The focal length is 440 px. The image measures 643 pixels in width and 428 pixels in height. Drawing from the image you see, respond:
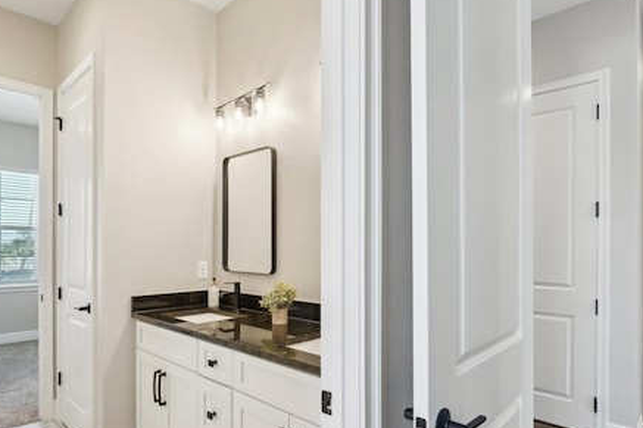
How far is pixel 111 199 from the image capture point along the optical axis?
8.35ft

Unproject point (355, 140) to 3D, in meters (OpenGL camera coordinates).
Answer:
(0.08, 0.16, -1.00)

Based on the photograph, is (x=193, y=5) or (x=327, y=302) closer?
(x=327, y=302)

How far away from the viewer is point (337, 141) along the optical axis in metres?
1.04

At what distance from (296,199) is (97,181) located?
1.13 metres

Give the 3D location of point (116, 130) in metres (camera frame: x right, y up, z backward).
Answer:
(-1.13, 0.46, -2.59)

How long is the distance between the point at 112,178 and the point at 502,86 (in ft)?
7.06

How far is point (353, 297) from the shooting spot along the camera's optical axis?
3.23ft

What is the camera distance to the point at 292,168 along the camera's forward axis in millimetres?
2479

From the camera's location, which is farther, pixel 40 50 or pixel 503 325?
pixel 40 50

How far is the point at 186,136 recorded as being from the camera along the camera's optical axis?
2907 millimetres

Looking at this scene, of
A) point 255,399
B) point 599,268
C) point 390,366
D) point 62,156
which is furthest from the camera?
point 62,156

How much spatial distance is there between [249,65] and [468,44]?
204 cm

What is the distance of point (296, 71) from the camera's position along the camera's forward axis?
2.49 m

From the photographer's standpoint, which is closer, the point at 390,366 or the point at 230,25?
the point at 390,366

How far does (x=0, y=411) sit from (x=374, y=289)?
367 centimetres

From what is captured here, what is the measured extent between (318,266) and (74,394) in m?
1.89

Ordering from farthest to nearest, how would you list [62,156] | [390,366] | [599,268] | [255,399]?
[62,156]
[599,268]
[255,399]
[390,366]

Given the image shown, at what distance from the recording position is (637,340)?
2.39 m

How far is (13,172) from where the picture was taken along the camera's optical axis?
5985mm

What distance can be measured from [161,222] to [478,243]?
2.21 meters

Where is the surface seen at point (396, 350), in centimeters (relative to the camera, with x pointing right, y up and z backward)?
(19, -34, -105)

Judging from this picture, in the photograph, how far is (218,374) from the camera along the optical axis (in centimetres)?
186
